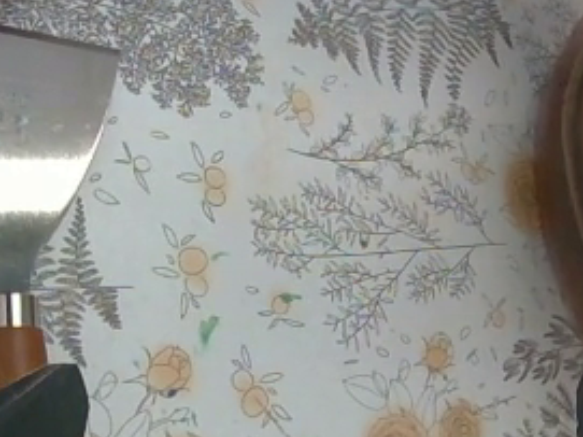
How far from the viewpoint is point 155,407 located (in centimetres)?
30.9

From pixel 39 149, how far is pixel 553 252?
280mm

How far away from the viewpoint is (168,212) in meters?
0.331

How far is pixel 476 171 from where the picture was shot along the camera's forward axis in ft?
1.438

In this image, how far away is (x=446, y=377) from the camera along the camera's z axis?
394 millimetres

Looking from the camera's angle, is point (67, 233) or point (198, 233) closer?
point (67, 233)

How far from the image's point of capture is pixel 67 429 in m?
0.142

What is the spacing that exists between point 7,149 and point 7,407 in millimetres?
195

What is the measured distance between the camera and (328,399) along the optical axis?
1.157 feet

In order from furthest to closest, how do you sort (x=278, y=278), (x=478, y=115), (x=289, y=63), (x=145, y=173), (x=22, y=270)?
(x=478, y=115) > (x=289, y=63) > (x=278, y=278) > (x=145, y=173) > (x=22, y=270)

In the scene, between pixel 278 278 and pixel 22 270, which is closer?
pixel 22 270

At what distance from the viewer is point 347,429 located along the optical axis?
1.164 feet

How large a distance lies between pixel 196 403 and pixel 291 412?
43 mm

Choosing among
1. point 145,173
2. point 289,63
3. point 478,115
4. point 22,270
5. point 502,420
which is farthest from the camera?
point 478,115

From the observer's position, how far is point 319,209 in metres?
0.373

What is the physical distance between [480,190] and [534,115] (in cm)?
7.2

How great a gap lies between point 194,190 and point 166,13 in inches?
2.89

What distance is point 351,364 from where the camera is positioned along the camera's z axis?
0.364 metres

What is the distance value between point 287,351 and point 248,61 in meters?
0.125

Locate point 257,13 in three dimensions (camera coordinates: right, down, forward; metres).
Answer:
(-0.015, -0.089, 0.379)

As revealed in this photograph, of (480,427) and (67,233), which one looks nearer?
(67,233)

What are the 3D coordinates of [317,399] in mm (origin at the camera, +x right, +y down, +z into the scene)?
(11, 76, 350)

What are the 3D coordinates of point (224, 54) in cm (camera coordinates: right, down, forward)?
(-2.8, -6.8, 36.4)
